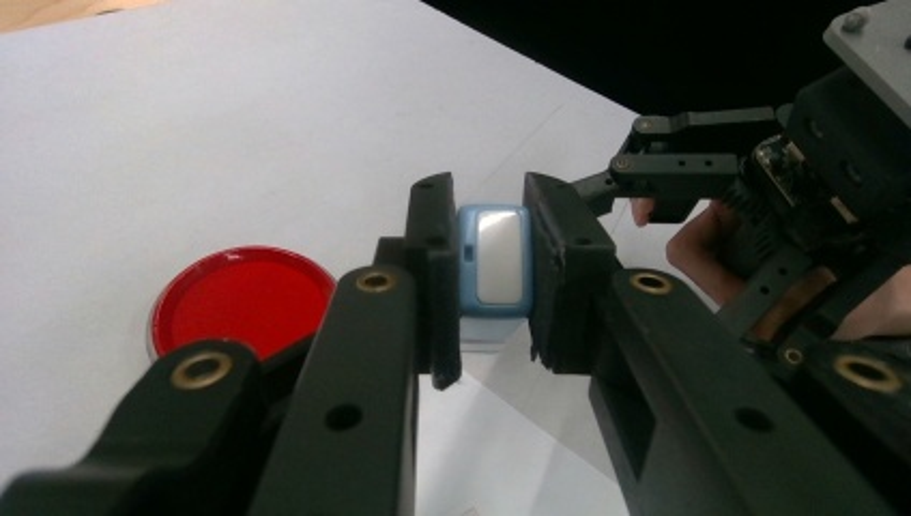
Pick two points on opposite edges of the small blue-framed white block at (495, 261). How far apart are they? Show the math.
True size ≈ 2.6 cm
Edge pixels: (494, 204), (497, 316)
Size in the image = √((497 - 494)² + (316 - 204)²) = 112 px
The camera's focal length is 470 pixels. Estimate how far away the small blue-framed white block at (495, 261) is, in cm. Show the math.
Depth = focal length × true size / size in the image = 470 × 2.6 / 112 = 10.9 cm
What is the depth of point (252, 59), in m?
0.343
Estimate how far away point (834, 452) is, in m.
0.048
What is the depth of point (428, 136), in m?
0.341
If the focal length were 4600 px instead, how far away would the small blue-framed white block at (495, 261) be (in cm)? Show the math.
Depth = focal length × true size / size in the image = 4600 × 2.6 / 112 = 106.8 cm
